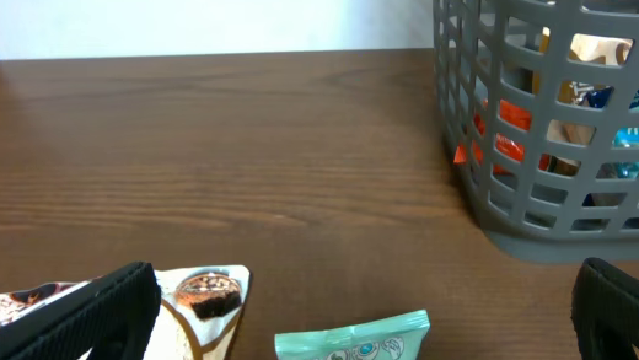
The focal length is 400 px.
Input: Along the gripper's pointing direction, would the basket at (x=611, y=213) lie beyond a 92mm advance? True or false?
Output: true
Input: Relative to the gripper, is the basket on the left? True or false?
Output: false
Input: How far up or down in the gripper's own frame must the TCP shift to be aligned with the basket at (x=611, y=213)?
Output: down: 66mm
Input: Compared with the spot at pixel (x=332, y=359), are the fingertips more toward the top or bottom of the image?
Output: top
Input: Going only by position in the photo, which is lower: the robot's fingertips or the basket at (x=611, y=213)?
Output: the robot's fingertips
